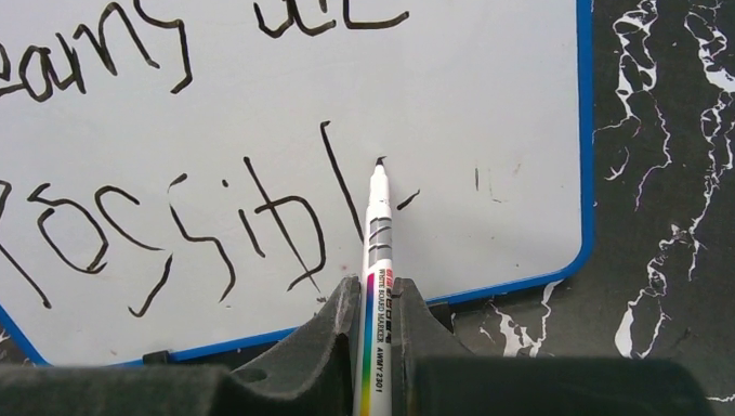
**Question:** If I'm looking through this camera, how far away is point (9, 108)?
A) 280 mm B) 200 mm
**Answer:** B

**Question:** Identify whichever of point (257, 363) and point (130, 269) lies farther from the camera.
A) point (257, 363) B) point (130, 269)
**Answer:** B

**Question:** Find out if point (119, 75) is farther than 400 mm from the camera
A) No B) Yes
**Answer:** A

**Question:** Point (149, 114) or point (373, 346), which one's closer?
A) point (373, 346) B) point (149, 114)
**Answer:** A

**Question:** Tell me the distance from the viewpoint to point (188, 20).
A) 55 mm B) 180 mm C) 100 mm
**Answer:** B

**Question:** Distance of point (9, 108) relative to point (373, 346)?
A) 182 mm B) 325 mm
**Answer:** A

**Question:** How far is it from point (257, 363) over to point (130, 269)?
A) 353 mm B) 177 mm
**Answer:** B

